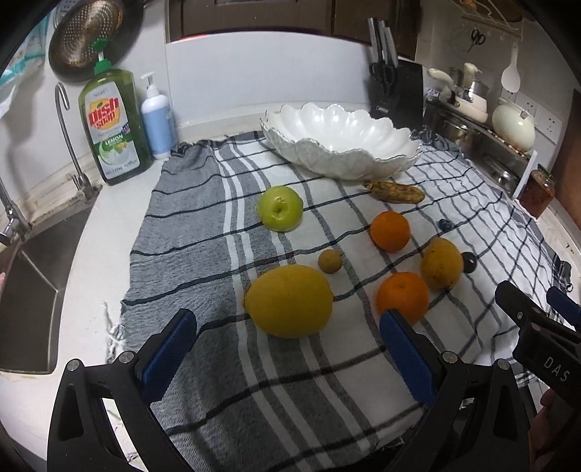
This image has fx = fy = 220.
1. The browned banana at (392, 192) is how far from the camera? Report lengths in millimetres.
278
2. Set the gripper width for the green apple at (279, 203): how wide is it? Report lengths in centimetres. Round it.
5
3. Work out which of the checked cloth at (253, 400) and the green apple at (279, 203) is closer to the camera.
checked cloth
